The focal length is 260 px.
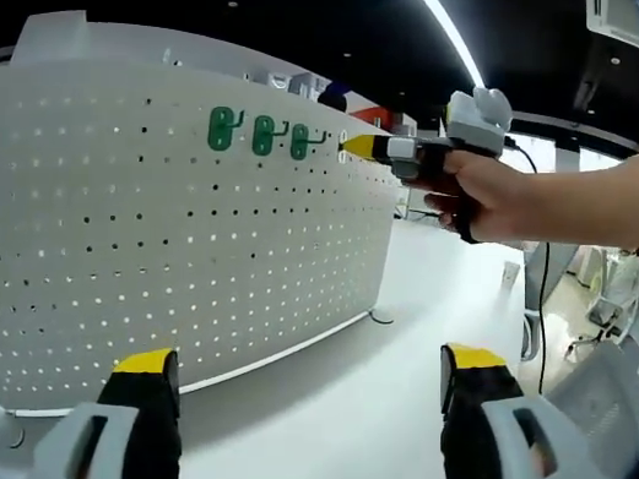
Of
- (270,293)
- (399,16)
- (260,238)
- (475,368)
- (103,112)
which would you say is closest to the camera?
(475,368)

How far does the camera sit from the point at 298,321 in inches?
15.21

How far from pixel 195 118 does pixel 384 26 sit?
3076 mm

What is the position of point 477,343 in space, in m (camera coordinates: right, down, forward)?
(0.333, 0.220, 0.440)

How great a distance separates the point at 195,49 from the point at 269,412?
308.7 cm

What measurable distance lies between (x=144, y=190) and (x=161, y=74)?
108 mm

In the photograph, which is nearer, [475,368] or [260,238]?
[475,368]

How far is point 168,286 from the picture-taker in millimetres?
227

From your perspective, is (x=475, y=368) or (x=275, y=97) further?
(x=275, y=97)

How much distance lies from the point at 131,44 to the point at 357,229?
286.1cm

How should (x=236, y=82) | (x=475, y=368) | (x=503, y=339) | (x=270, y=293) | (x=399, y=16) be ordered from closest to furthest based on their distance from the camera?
(x=475, y=368)
(x=236, y=82)
(x=270, y=293)
(x=503, y=339)
(x=399, y=16)

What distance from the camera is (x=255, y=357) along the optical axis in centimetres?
34.1

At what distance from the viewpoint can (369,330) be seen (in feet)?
1.594

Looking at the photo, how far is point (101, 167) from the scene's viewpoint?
15.3 centimetres

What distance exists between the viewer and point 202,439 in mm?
203

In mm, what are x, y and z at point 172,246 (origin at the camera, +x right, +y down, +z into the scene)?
(-141, 8, 221)

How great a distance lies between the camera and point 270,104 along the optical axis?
25.5cm

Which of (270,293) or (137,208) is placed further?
(270,293)

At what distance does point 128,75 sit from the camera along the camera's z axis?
0.142m

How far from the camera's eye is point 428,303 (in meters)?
0.624

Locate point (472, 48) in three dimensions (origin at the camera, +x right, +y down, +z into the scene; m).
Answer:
(1.922, -2.301, 2.103)

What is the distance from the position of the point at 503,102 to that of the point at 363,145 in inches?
6.66

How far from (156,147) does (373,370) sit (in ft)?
1.349
